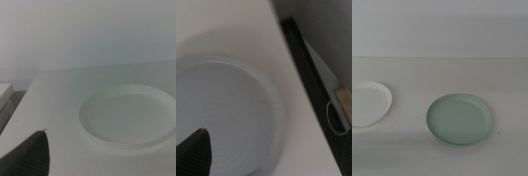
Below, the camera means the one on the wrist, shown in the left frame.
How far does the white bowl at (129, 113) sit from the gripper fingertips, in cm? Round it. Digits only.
30
